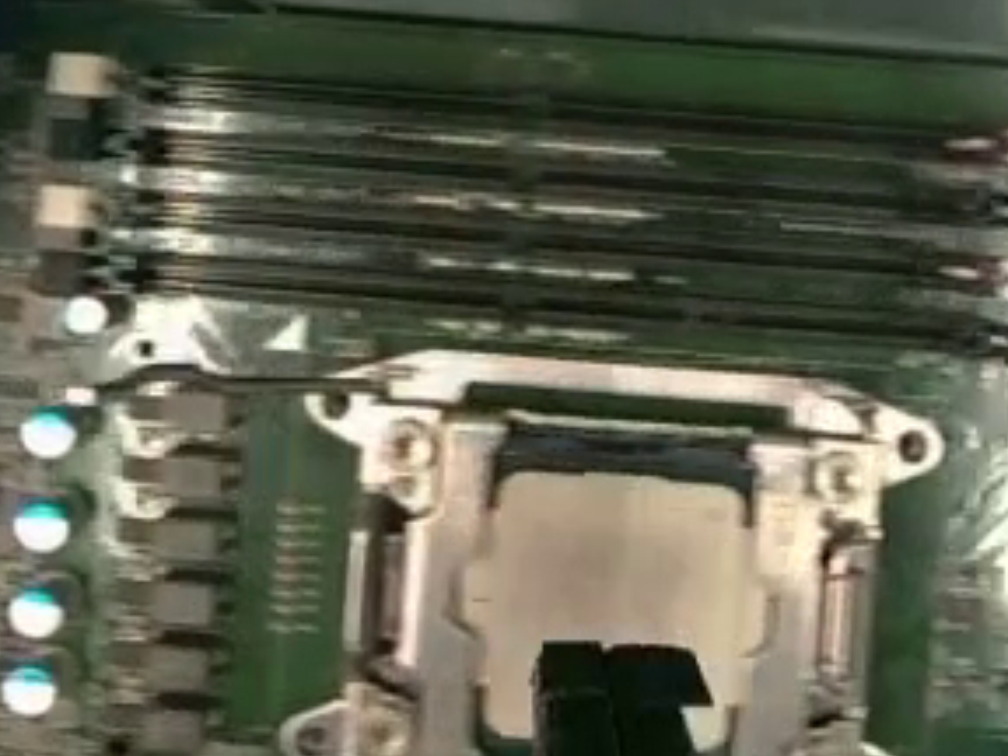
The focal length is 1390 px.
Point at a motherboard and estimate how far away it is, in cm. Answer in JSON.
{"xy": [152, 400], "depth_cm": 23.1}
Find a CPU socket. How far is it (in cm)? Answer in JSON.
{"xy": [547, 502], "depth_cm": 22.3}
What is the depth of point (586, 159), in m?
0.229
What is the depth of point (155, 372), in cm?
23.1
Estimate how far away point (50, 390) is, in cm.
23.2
